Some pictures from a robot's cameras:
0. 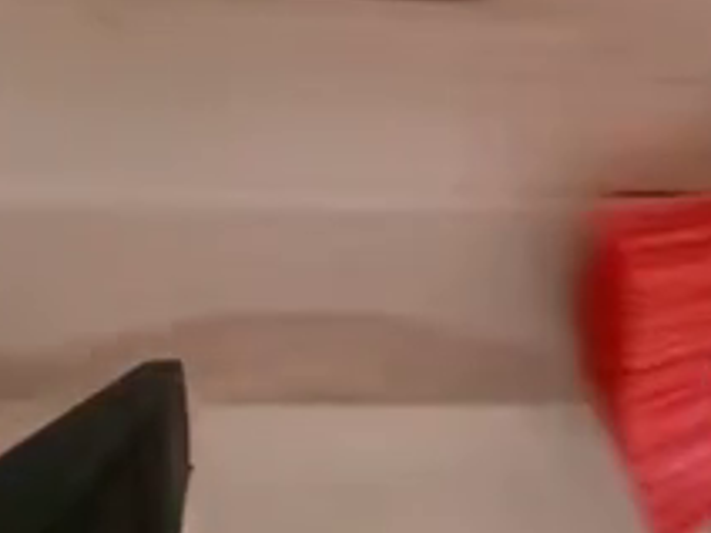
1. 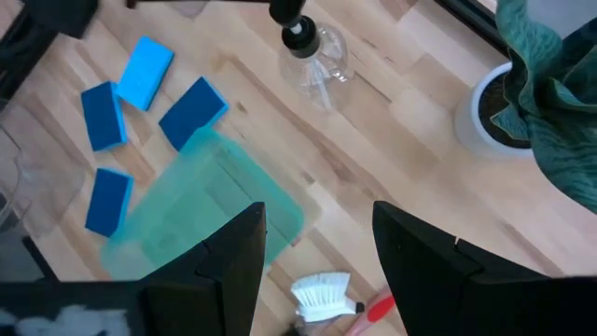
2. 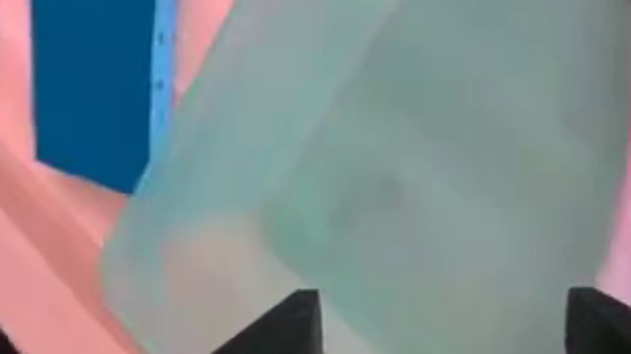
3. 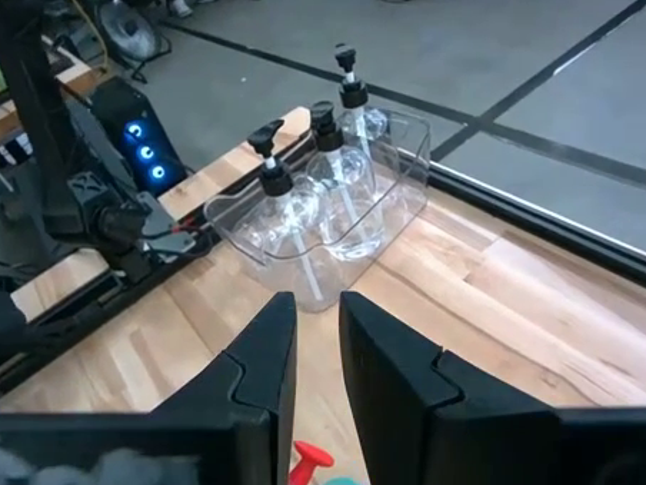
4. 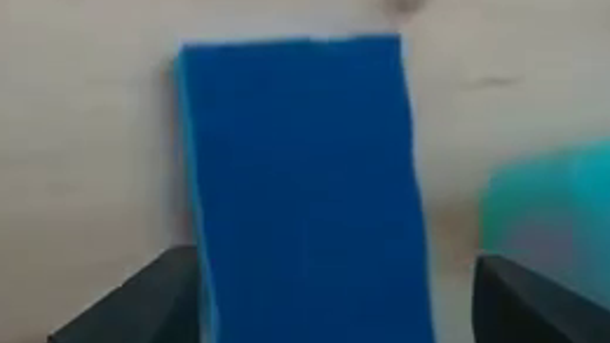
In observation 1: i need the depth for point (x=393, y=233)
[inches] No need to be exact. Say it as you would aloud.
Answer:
four inches
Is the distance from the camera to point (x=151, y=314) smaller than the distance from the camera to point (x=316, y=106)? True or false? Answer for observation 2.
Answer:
false
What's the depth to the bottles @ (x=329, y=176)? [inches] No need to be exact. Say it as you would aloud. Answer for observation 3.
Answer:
nineteen inches
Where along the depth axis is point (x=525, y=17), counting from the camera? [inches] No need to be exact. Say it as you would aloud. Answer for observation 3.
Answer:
one hundred seven inches
